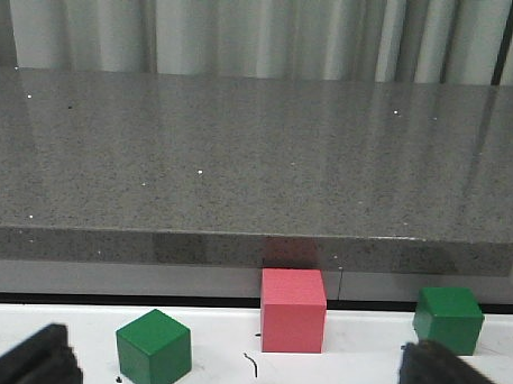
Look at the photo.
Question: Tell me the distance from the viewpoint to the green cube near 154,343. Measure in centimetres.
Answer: Maybe 47.3 centimetres.

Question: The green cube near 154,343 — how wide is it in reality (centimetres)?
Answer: Close to 7.1 centimetres.

